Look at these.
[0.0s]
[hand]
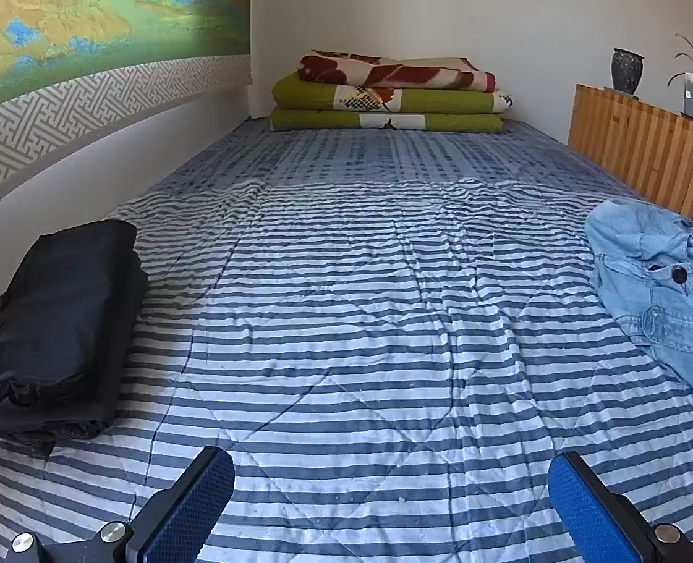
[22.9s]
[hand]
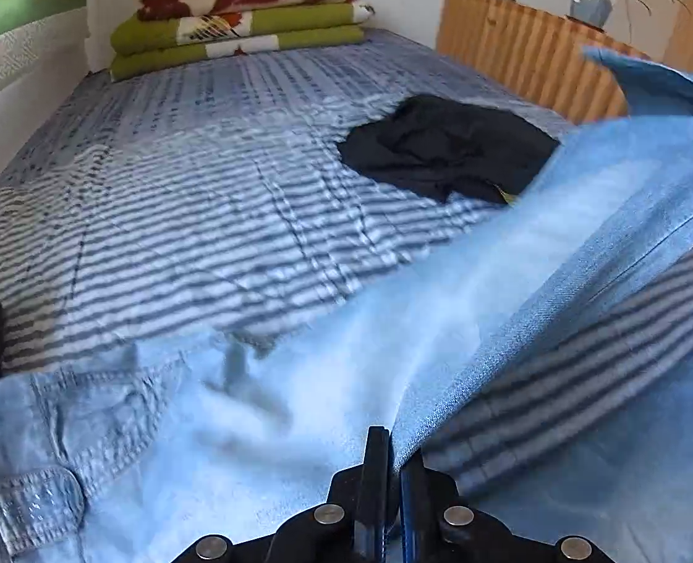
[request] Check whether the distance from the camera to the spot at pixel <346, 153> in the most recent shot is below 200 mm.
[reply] no
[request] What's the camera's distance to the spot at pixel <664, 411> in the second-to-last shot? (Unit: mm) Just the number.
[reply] 263
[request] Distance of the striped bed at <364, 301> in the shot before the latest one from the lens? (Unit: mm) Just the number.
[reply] 444
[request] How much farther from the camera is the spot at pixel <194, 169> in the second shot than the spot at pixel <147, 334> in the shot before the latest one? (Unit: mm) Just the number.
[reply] 89
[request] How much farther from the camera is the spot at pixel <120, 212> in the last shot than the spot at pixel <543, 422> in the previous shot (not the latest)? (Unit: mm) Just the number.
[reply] 161
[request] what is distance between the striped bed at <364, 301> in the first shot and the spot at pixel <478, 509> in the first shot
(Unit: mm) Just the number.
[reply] 269
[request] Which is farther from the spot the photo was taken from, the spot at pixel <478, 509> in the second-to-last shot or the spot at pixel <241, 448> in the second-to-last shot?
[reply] spot at pixel <241, 448> in the second-to-last shot
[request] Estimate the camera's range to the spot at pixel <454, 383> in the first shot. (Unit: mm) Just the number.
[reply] 333
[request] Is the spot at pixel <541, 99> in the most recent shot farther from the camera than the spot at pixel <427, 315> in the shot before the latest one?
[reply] yes
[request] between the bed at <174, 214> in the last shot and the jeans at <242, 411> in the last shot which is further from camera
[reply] bed
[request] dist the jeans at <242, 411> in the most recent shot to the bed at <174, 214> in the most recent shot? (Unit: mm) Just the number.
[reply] 300
